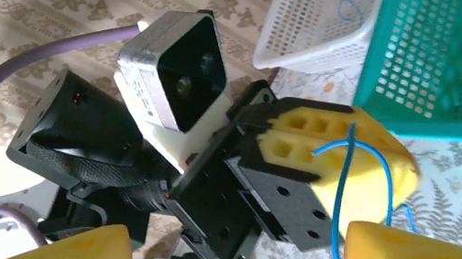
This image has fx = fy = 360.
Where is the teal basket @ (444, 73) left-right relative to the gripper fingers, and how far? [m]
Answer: Right 0.244 m
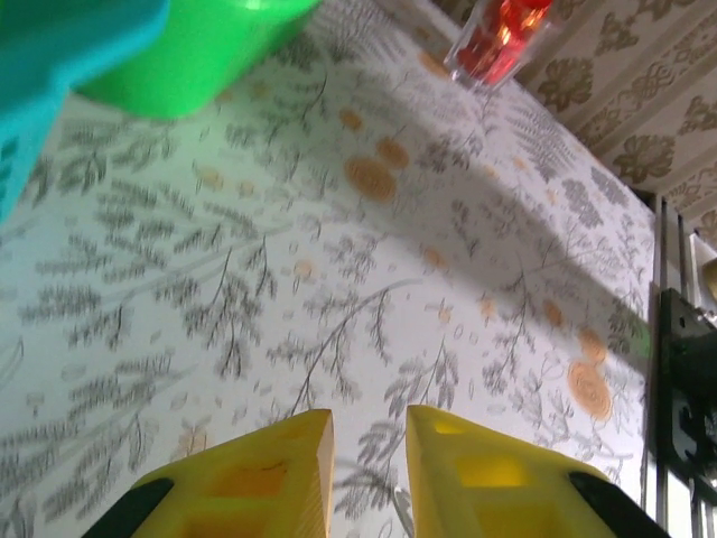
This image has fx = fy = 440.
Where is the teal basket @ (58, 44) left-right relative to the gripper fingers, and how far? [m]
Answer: Left 0.064 m
